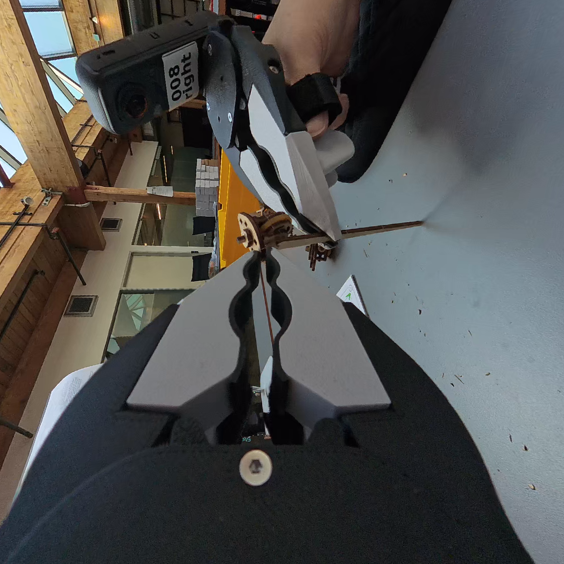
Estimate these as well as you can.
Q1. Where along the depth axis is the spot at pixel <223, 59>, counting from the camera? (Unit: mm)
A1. approx. 168 mm

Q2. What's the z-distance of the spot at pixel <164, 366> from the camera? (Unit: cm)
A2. approx. 7.2 cm

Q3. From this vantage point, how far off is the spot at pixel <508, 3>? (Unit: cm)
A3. approx. 13.9 cm

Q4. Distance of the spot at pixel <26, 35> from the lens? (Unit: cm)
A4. approx. 292.3 cm

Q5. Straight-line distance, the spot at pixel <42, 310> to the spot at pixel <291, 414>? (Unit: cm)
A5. approx. 556.7 cm

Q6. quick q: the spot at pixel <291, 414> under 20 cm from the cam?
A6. yes

